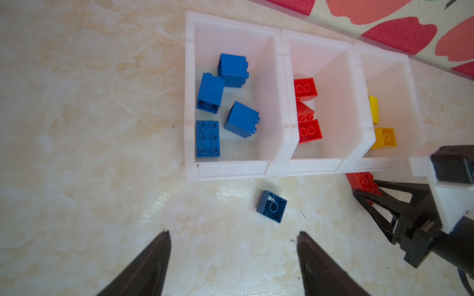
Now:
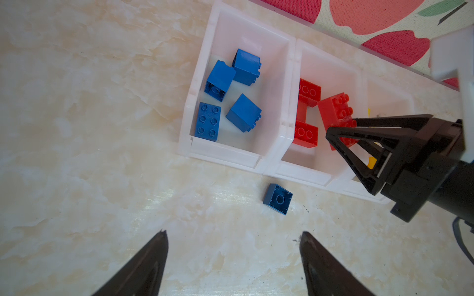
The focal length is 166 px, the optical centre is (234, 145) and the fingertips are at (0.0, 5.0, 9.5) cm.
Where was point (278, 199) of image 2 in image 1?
[272, 207]
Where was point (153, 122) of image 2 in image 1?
[139, 133]
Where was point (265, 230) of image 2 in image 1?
[260, 238]
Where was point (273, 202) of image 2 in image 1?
[266, 211]
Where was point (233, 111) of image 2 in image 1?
[231, 122]
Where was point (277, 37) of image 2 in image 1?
[260, 34]
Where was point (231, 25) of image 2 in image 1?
[211, 33]
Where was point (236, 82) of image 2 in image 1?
[226, 87]
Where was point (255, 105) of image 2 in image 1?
[251, 110]
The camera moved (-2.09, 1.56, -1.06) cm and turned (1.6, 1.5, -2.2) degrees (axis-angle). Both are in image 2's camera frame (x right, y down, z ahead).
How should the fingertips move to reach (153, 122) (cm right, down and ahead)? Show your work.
In image 1: (139, 133)
Lens distortion: small
Without the rotation = (139, 133) rotated by (-1.6, -1.5, 2.2) degrees = (134, 134)
Shift in x = 134 - 153 = -19 px
Pixels from centre = 134 - 234 = -100 px
Depth = (focal length · move right - pixels from centre · move ahead) / shift = (166 · (-2.09) - (-100) · (-1.06)) / (-19) = (-346.94 - 106) / (-19) = -452.94 / (-19) = 23.8 cm
Right of the camera ≈ -11.5 cm
Down from the camera ≈ -3.1 cm
From the fingertips = (right, down, depth) - fingertips = (-11.5, -3.1, 23.8) - (0.0, 5.0, 9.5) = (-11.5, -8.1, 14.3) cm
Would closing now pinch that exact spot? no
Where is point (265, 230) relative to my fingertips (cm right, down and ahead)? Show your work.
In image 1: (260, 238)
Lens distortion: small
Without the rotation = (260, 238) rotated by (-1.6, -1.5, 2.2) degrees = (252, 245)
Shift in y = 245 - 230 = 15 px
Pixels from centre = 245 - 145 = 100 px
Depth = (focal length · move down - pixels from centre · move ahead) / shift = (166 · 1.56 - 100 · (-1.06)) / 15 = (258.96 - (-106)) / 15 = 364.96 / 15 = 24.3 cm
Right of the camera ≈ 4.6 cm
Down from the camera ≈ 11.7 cm
From the fingertips = (right, down, depth) - fingertips = (4.6, 11.7, 24.3) - (0.0, 5.0, 9.5) = (4.6, 6.7, 14.8) cm
Would closing now pinch that exact spot? no
